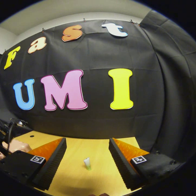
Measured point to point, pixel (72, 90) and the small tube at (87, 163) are 0.515 metres apart.
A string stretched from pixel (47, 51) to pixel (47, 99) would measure 0.506 metres.
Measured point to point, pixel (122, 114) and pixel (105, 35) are 0.720 metres apart.
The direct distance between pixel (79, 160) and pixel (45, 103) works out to 0.544 metres.
